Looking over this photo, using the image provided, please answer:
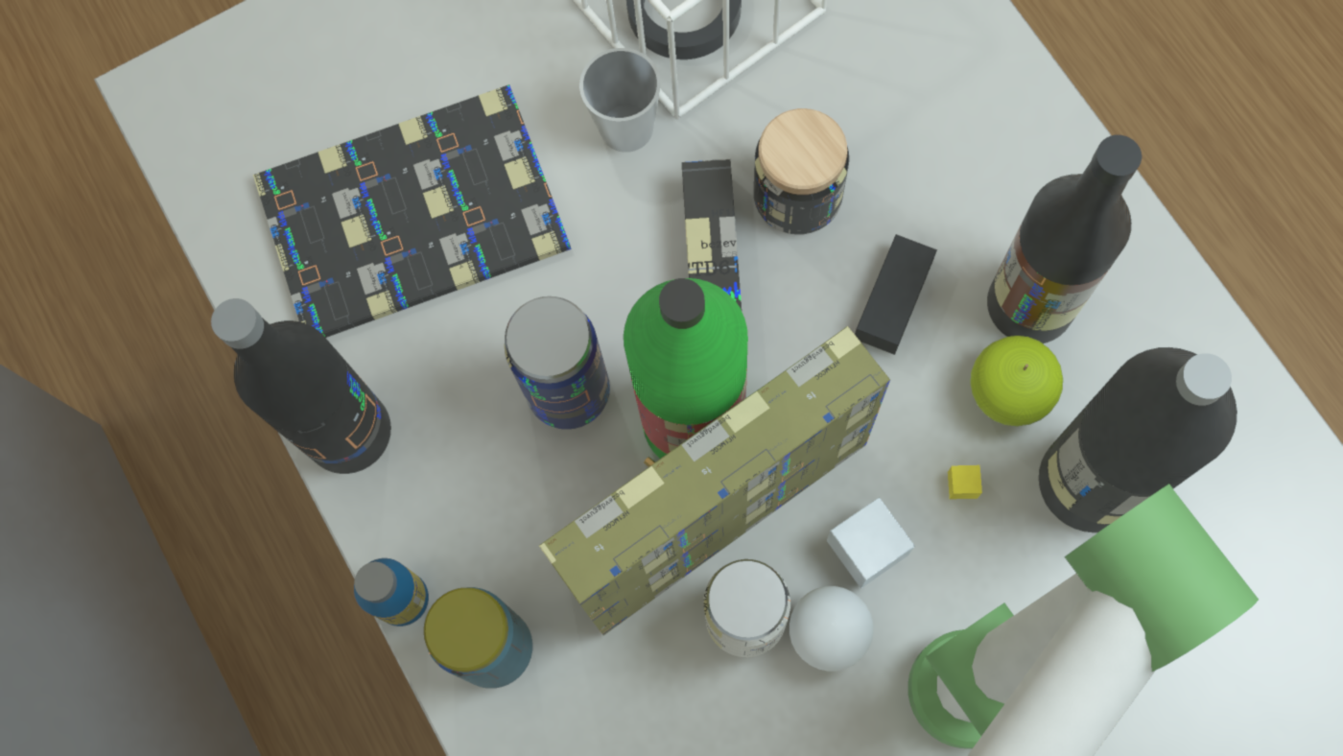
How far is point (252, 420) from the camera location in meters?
2.009

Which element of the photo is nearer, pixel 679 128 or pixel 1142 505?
pixel 1142 505

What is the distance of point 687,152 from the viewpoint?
1323 millimetres

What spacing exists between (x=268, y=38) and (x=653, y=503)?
25.38 inches

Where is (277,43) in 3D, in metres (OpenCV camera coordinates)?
(-0.369, -0.313, 1.370)

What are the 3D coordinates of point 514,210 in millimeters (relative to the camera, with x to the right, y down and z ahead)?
(-139, -149, 1300)

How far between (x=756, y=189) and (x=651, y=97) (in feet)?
0.418

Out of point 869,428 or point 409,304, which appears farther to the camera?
point 409,304

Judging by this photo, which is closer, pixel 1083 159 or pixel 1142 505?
pixel 1142 505

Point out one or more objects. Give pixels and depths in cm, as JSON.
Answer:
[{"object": "block", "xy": [870, 542], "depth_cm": 116.8}, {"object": "ball", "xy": [831, 628], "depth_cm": 113.2}]

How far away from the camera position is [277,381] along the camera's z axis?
3.416 ft

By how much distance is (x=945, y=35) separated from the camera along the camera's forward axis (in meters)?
1.345

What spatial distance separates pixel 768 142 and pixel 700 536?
340 millimetres

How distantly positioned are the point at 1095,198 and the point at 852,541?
1.092 ft

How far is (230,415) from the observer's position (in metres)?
2.012

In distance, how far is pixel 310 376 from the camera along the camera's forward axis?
105.8 cm

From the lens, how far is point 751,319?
1.275 metres

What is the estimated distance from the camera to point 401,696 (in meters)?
1.896
